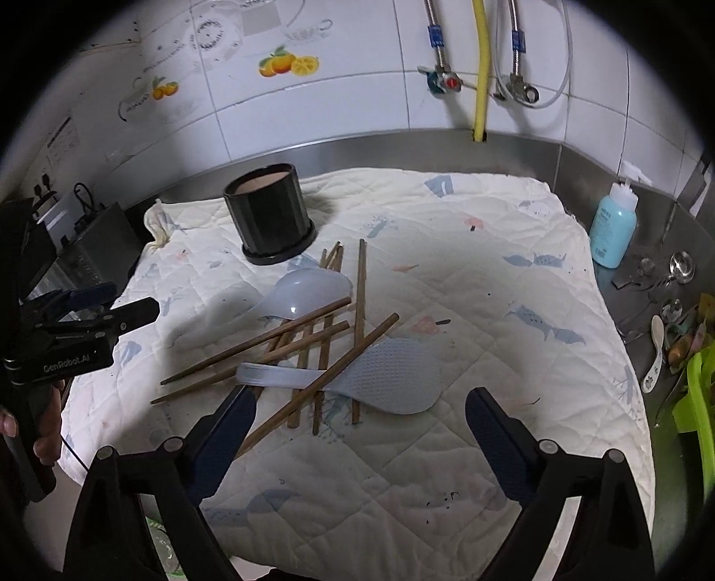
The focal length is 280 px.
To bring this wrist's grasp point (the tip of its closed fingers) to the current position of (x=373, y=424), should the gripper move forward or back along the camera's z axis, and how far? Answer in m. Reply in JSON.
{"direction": "forward", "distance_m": 0.069}

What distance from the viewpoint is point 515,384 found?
0.20 metres

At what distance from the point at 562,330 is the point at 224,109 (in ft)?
1.96

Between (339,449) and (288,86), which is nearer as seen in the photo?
(339,449)

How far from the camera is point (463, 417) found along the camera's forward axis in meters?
0.19

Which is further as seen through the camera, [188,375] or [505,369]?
[188,375]

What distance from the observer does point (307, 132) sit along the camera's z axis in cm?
39.8

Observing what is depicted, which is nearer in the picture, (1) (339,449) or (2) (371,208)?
(1) (339,449)

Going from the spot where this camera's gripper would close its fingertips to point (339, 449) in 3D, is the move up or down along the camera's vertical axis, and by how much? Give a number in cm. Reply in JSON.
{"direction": "down", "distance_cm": 7.0}

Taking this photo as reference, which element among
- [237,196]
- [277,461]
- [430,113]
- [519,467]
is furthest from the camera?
[430,113]

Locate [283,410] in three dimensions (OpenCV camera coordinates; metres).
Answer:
(-0.063, 0.084, 0.209)

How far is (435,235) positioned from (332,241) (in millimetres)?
142

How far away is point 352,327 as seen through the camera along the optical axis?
0.874 feet

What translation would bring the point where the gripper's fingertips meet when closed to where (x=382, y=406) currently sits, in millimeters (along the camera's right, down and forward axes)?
(17, 38, 70)

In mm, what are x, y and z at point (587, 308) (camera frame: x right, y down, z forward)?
(263, 0, 234)

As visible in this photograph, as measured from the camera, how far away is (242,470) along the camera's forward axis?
0.590ft

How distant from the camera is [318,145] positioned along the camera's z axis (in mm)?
396

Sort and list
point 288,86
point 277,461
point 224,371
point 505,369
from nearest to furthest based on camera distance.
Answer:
point 277,461
point 505,369
point 224,371
point 288,86

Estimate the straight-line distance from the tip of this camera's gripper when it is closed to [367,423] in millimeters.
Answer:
88

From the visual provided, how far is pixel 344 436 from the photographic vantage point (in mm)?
195

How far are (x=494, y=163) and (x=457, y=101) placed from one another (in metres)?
0.13

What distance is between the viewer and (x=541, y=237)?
31.0 centimetres

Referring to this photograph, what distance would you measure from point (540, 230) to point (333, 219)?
1.038ft

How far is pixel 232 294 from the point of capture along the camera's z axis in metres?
0.33

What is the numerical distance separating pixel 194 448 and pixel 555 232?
428 millimetres

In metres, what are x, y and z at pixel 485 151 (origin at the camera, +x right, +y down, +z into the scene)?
(0.224, -0.277, 0.388)

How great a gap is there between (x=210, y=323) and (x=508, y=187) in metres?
0.51
